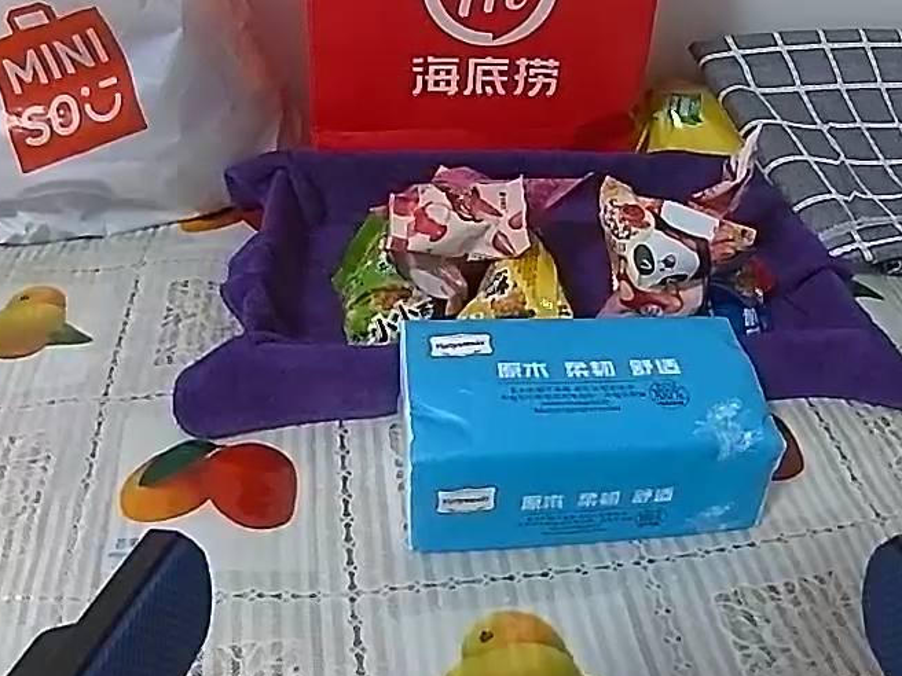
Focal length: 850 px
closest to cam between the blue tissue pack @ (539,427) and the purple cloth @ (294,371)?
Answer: The blue tissue pack
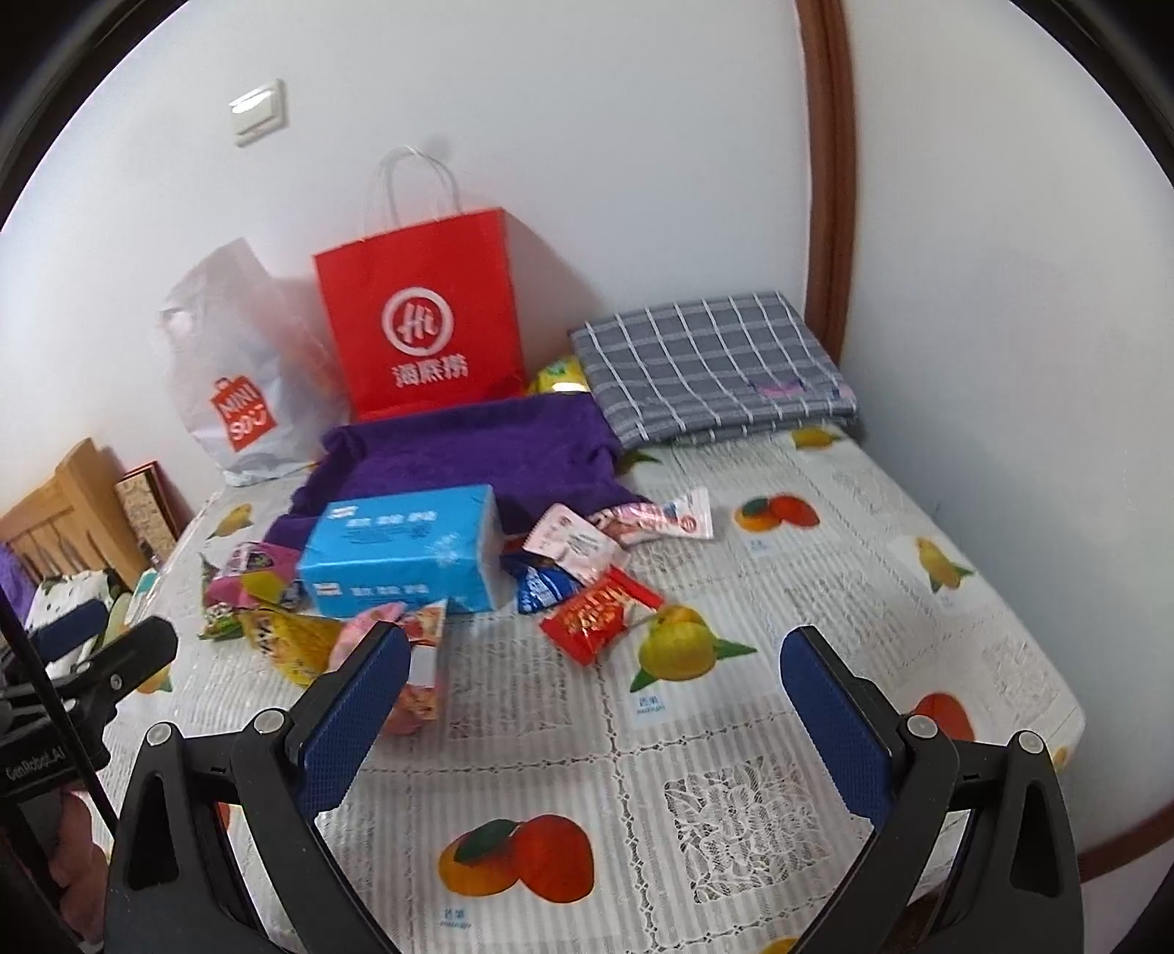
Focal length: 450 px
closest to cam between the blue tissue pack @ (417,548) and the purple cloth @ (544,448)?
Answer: The blue tissue pack
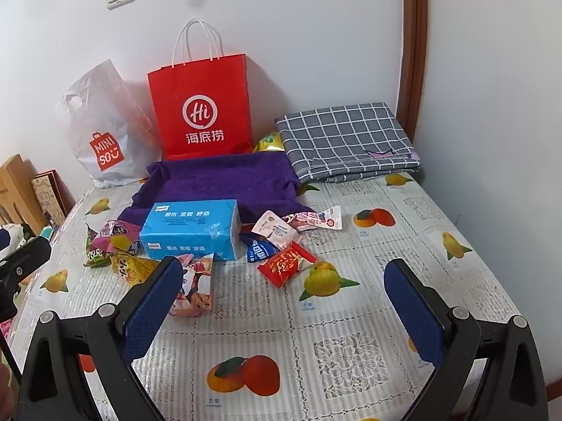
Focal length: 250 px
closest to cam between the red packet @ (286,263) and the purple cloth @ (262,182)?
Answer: The red packet
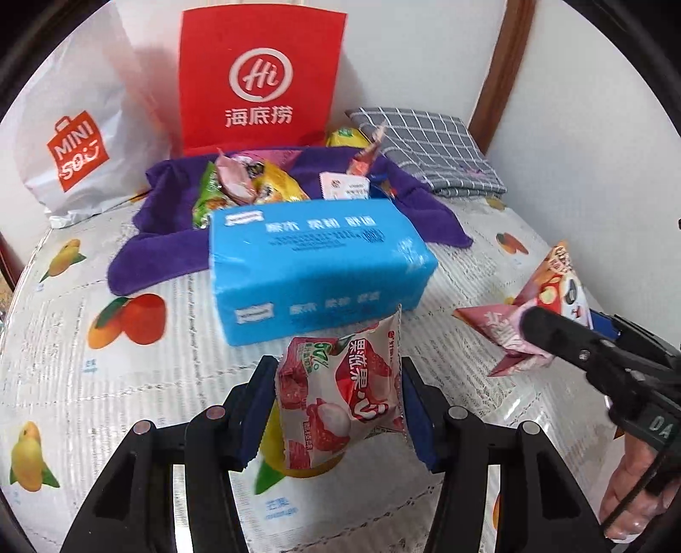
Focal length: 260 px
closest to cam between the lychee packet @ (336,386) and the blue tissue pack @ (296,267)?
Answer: The lychee packet
